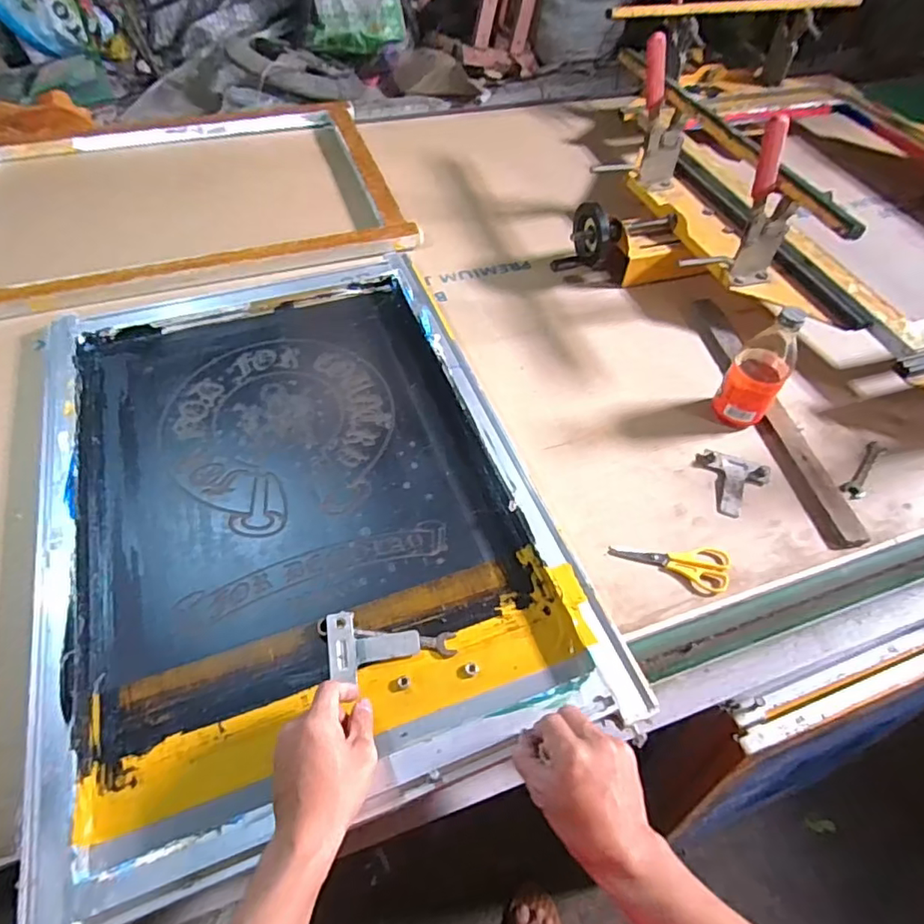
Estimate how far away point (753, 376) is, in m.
0.677
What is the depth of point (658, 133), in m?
0.910
